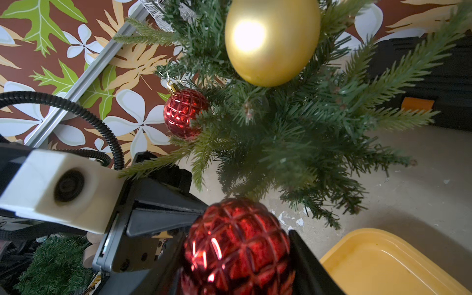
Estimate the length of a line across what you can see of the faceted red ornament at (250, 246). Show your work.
Physical size: about 4.8 cm
Endpoints: (184, 246), (289, 246)
Size in the image = 289 - 184 = 105 px
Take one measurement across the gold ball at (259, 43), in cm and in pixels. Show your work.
Physical size: about 5.3 cm
Endpoints: (225, 43), (317, 43)
Size in the image = 317 - 225 = 92 px
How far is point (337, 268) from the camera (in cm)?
27.6
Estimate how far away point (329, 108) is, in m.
0.16
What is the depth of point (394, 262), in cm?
24.5
